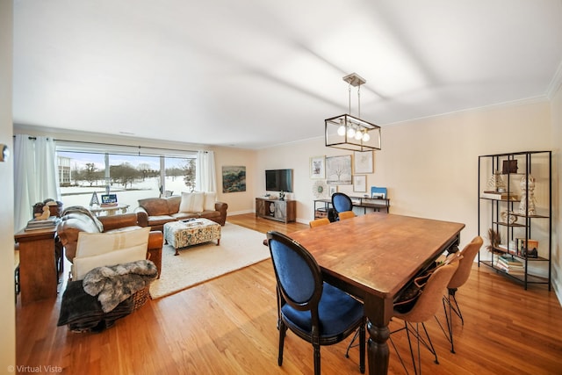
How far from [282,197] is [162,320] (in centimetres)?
449

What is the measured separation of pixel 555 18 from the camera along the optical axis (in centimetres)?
135

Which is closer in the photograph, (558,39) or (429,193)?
(558,39)

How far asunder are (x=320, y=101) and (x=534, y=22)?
1836 millimetres

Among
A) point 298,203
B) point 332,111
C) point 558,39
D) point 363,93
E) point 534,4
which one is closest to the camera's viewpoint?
point 534,4

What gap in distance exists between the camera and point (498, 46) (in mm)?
1624

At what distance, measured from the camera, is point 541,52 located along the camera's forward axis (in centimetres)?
171

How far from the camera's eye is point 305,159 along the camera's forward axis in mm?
5758

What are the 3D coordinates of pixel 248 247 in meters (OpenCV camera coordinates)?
(-0.61, 1.10, 3.83)

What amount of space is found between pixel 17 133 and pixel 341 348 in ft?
20.8

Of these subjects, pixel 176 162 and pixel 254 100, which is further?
pixel 176 162

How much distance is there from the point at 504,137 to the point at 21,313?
5.98m

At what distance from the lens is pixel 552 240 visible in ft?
8.36

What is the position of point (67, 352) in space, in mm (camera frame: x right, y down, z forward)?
(-1595, 1231, 1551)

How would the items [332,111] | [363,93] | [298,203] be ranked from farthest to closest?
1. [298,203]
2. [332,111]
3. [363,93]

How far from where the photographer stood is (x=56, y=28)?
4.64 feet

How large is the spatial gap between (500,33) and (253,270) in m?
3.33

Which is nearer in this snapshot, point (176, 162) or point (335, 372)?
point (335, 372)

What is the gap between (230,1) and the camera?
1.21 meters

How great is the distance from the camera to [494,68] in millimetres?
1964

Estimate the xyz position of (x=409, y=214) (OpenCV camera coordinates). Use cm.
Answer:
(237, 50, 383)

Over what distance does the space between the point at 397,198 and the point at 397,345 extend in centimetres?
289

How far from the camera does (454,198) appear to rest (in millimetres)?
3338
